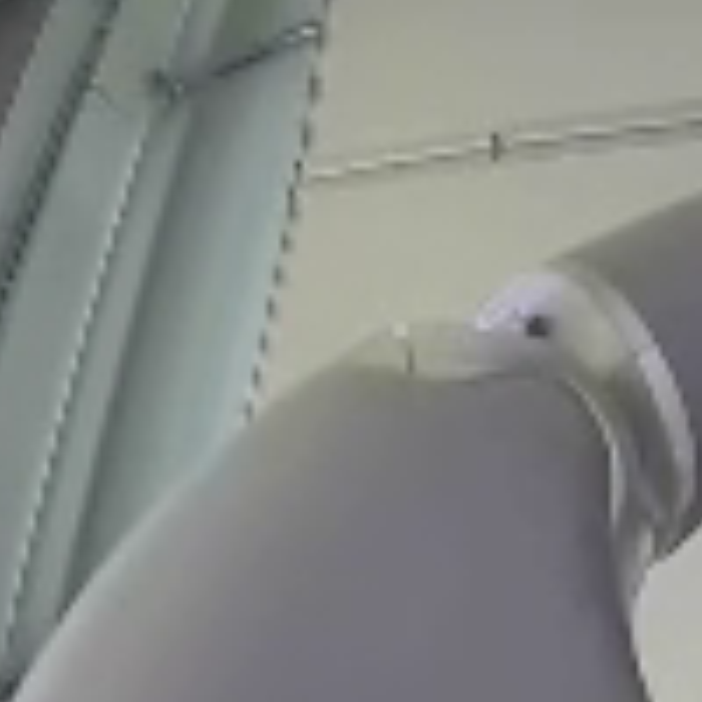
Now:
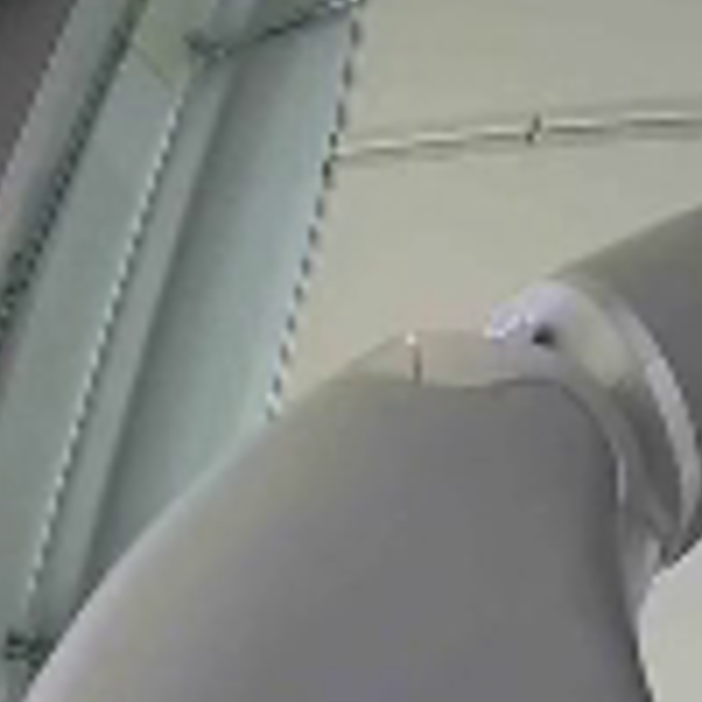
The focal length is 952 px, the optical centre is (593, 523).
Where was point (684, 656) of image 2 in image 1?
[678, 648]
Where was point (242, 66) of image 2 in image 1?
[202, 101]
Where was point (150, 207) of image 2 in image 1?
[115, 245]
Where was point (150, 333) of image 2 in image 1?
[118, 371]
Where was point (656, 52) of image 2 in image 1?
[613, 65]
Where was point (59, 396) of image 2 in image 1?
[29, 438]
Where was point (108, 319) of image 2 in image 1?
[76, 359]
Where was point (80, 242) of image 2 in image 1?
[46, 283]
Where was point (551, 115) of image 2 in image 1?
[511, 132]
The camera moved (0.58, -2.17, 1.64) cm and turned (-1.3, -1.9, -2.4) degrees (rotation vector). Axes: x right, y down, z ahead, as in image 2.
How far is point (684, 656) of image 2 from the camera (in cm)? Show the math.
In image 1: (678, 648)
Lens distortion: too large to triangulate
Depth by eye ≈ 93.8 cm
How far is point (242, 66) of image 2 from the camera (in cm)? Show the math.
In image 1: (202, 101)
Lens distortion: too large to triangulate
Depth by eye ≈ 217.6 cm
